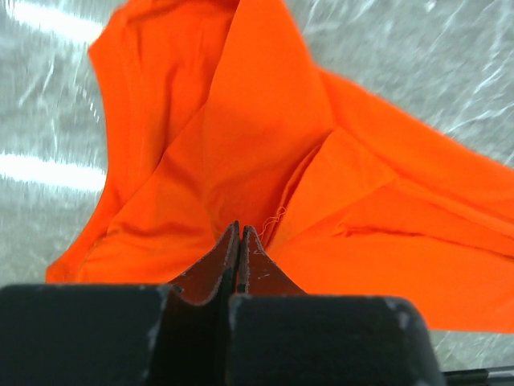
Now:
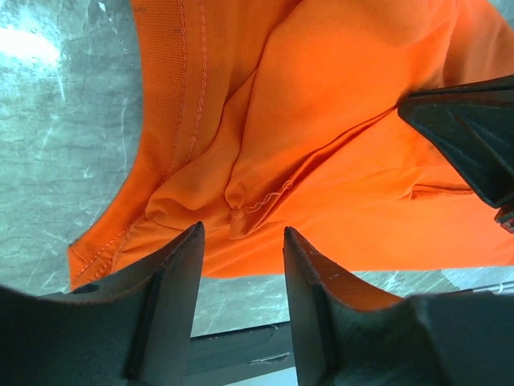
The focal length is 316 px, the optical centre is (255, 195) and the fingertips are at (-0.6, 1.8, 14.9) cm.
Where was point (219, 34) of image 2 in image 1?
[152, 99]
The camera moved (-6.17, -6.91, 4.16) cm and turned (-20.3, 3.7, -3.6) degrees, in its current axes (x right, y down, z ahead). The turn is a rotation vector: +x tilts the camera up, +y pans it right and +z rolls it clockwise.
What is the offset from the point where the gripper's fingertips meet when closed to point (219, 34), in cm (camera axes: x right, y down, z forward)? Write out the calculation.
In image 1: (152, 99)
Lens distortion: small
With the camera's turn undone = (152, 99) rotated by (20.3, -3.7, 3.6) degrees = (116, -59)
Parallax in x = 116 - 219 = -103 px
Pixels from centre = 116 - 255 = -139 px
Depth = (focal length × move right - pixels from centre × move ahead) / parallax = (316 × (-6.17) - (-139) × 4.16) / (-103) = (-1949.72 - (-578.24)) / (-103) = -1371.48 / (-103) = 13.3 cm
Right of the camera = (x - centre x) × depth / focal length = (219 - 255) × 13.3 / 316 = -1.5 cm
Down from the camera = (y - centre y) × depth / focal length = (34 - 195) × 13.3 / 316 = -6.8 cm
From the fingertips = (right, down, depth) - fingertips = (-1.5, -6.8, 13.3) - (-0.6, 1.8, 14.9) = (-0.9, -8.6, -1.6) cm
Is that point where the fingertips would close? no
